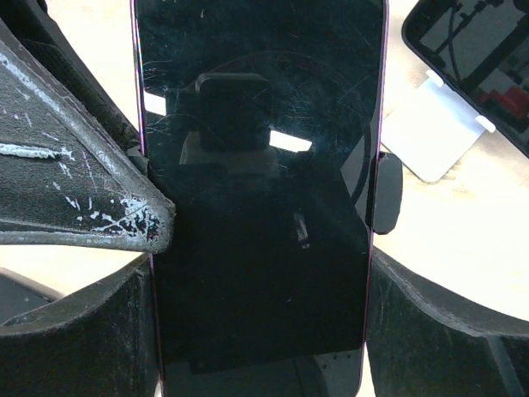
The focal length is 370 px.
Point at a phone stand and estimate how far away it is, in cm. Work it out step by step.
Pixel: (435, 126)
Endpoints: (403, 103), (461, 156)
Span in the image = sqrt((461 - 403)**2 + (156 - 103)**2) = 79 px
Real span ~ 6.6 cm
Depth = focal length * real span / span in the image = 370 * 6.6 / 79 = 30.9 cm
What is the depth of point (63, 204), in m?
0.094
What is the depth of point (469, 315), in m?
0.075
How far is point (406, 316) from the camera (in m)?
0.093
